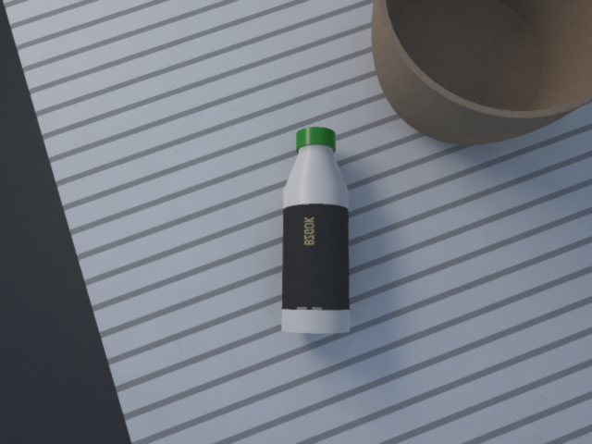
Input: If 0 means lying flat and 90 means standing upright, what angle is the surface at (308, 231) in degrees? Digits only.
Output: 15
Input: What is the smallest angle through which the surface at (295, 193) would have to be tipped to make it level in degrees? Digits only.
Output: 40
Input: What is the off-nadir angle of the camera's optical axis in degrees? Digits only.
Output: 10
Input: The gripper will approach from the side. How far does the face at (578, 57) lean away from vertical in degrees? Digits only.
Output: 11
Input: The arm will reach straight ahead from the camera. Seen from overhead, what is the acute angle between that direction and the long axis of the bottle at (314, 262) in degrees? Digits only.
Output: 1
